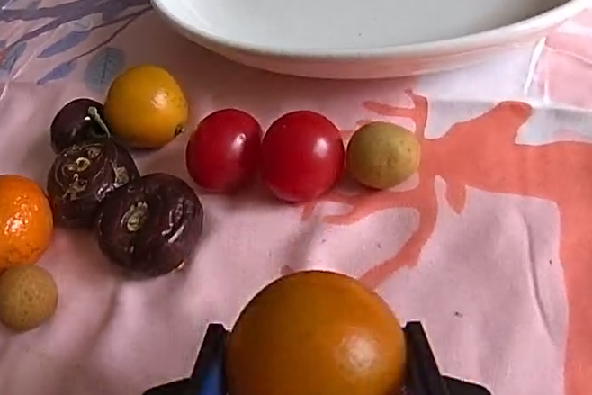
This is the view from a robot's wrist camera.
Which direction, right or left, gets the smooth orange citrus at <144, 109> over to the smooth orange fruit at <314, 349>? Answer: Right
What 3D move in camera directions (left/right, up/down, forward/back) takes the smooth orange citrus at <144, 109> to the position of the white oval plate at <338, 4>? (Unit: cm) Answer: Right: 8.2 cm, up: 6.2 cm, forward: 5.0 cm
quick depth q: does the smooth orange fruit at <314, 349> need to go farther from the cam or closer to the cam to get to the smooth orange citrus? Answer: Farther
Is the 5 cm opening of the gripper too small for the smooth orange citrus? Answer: Nope
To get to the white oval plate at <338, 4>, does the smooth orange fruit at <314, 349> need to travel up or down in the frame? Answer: Up
